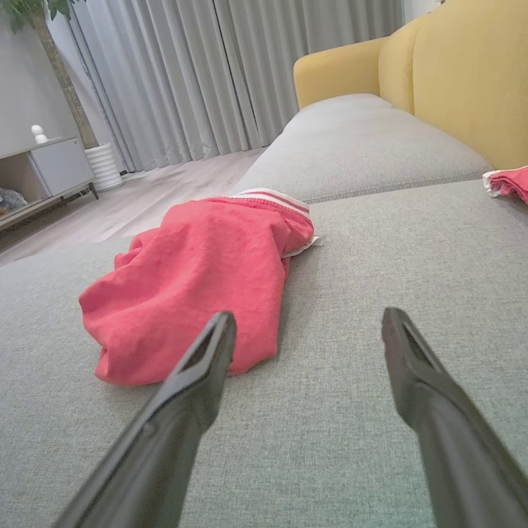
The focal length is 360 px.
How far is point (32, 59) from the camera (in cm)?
284.3
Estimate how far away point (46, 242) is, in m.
2.128
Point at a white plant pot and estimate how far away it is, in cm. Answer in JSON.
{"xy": [108, 180], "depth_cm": 322.6}
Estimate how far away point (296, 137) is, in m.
1.147
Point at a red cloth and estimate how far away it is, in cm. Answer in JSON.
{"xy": [203, 266], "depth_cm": 23.8}
